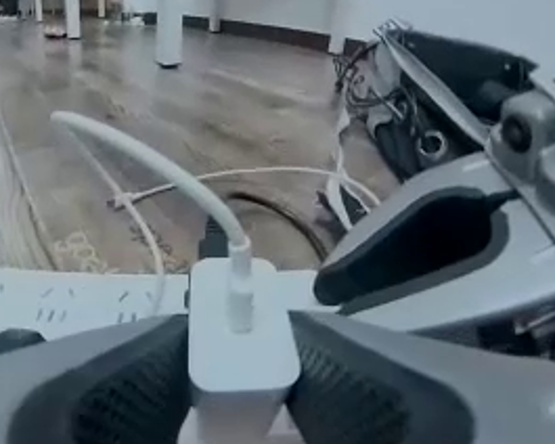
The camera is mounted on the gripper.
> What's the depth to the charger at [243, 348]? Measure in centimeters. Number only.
9.1
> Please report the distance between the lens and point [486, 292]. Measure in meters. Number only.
0.107
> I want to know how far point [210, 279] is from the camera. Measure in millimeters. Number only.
105
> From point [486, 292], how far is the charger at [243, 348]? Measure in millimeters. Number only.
87
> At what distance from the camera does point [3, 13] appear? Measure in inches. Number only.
92.2
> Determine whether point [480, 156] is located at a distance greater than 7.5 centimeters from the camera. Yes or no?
yes
